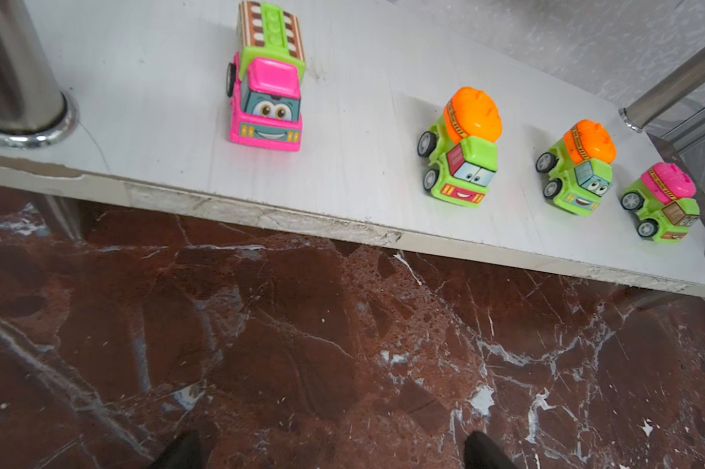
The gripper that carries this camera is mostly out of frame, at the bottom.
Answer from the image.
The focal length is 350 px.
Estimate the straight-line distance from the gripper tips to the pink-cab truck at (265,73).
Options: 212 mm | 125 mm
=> 125 mm
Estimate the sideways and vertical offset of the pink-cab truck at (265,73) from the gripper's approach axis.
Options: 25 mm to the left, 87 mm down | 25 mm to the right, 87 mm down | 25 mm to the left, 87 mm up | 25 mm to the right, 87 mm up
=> 25 mm to the left, 87 mm up
